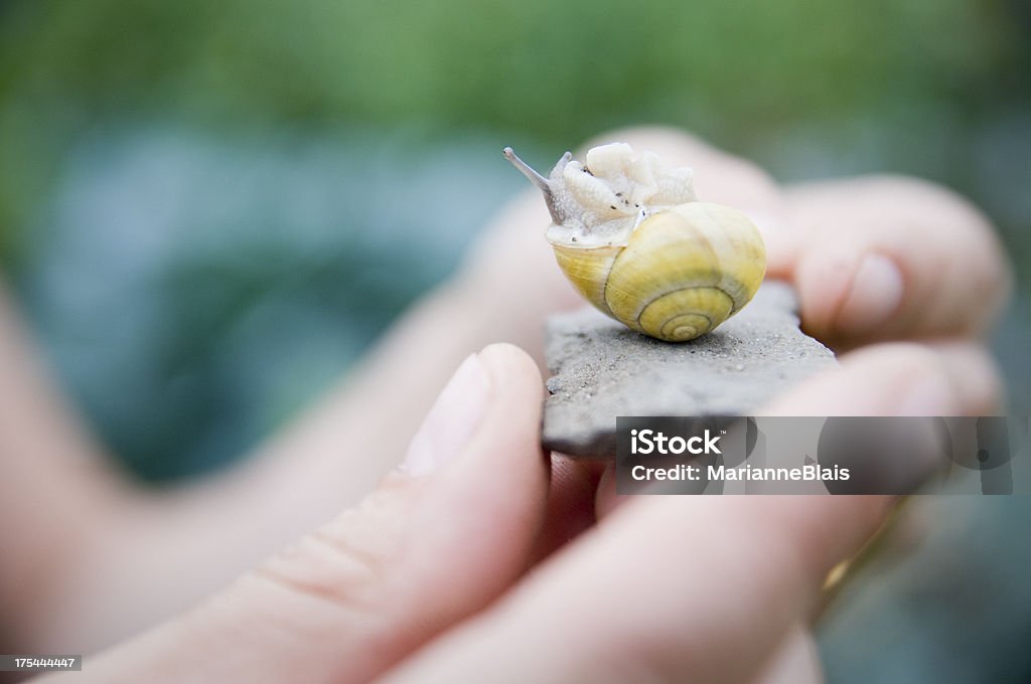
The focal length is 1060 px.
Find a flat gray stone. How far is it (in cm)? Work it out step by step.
Position in the image: (670, 371)
Endpoints: (546, 399), (818, 342)
Span in pixels = √((818 - 546)² + (399 - 342)²) = 278 px
Physical span ≈ 2.6 cm
Depth = focal length × physical span / span in pixels = 1060 × 2.6 / 278 = 9.9 cm
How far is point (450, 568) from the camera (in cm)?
8.7
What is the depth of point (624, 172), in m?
0.107
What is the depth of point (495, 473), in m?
0.088
